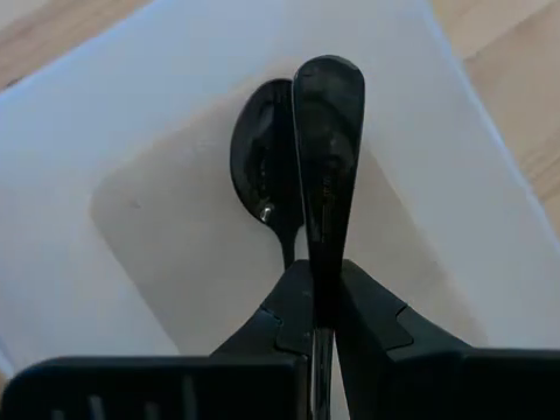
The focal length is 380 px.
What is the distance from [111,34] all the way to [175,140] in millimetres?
48

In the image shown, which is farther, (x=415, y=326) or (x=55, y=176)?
(x=55, y=176)

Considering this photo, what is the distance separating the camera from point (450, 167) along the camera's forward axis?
15.6 cm

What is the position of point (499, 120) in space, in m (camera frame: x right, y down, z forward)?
(0.092, -0.037, 0.156)

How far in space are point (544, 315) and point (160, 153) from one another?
175 mm

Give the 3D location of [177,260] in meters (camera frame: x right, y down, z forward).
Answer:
(-0.041, 0.020, 0.152)

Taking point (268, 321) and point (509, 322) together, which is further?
point (509, 322)

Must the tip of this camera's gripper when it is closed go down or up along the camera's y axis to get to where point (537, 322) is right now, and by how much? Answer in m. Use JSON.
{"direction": "down", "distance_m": 0.029}

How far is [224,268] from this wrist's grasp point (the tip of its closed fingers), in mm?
55

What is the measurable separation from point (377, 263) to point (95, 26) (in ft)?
0.480

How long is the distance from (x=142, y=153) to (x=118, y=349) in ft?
0.259

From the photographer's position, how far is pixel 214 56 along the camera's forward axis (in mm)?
150

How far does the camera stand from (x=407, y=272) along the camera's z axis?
156 millimetres

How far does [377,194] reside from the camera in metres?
0.155

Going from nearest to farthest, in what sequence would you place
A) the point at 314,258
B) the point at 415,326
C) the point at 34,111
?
1. the point at 415,326
2. the point at 314,258
3. the point at 34,111

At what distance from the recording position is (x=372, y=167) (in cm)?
15.4

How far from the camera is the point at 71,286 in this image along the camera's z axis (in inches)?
5.90

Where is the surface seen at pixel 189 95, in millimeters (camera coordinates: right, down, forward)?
(-36, -45, 150)

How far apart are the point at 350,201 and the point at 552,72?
13.4 centimetres

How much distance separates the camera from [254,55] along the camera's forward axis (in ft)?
0.494

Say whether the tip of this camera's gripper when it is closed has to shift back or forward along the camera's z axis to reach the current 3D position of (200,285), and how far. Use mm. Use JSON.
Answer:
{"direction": "forward", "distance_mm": 43}

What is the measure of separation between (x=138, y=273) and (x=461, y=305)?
13.4 centimetres

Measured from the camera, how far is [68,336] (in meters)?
0.150

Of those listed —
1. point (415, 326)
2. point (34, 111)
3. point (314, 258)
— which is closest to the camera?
point (415, 326)

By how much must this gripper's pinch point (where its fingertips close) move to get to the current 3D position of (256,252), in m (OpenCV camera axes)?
(-0.021, -0.003, 0.044)

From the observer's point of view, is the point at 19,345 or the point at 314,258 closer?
the point at 314,258

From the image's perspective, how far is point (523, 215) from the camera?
15.8cm
